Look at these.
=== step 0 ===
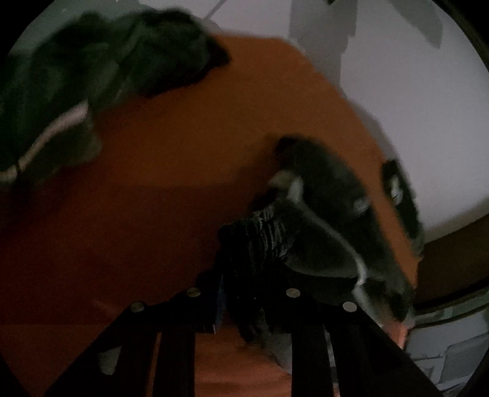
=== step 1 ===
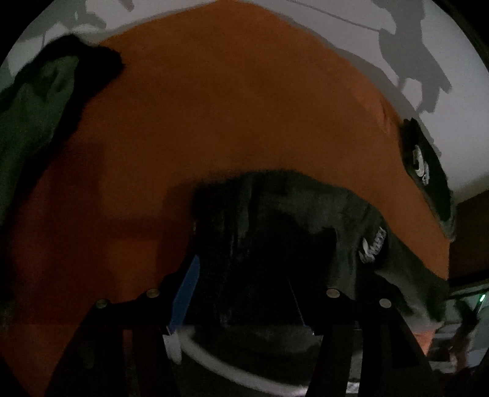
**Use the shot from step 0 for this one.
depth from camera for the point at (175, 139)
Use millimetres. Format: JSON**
{"estimate_mm": 233}

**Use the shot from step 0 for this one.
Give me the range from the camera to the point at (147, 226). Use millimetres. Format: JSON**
{"estimate_mm": 179}

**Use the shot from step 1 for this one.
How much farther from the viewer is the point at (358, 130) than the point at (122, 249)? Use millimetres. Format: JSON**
{"estimate_mm": 171}

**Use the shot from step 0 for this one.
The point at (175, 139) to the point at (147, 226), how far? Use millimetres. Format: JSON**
{"estimate_mm": 124}

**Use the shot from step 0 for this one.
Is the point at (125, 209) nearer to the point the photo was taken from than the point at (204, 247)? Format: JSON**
{"estimate": true}

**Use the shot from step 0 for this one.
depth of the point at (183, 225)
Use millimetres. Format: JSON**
{"estimate_mm": 200}

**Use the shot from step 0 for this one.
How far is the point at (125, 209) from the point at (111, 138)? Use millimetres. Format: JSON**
{"estimate_mm": 99}

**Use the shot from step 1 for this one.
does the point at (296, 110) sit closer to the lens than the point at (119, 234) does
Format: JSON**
{"estimate": false}

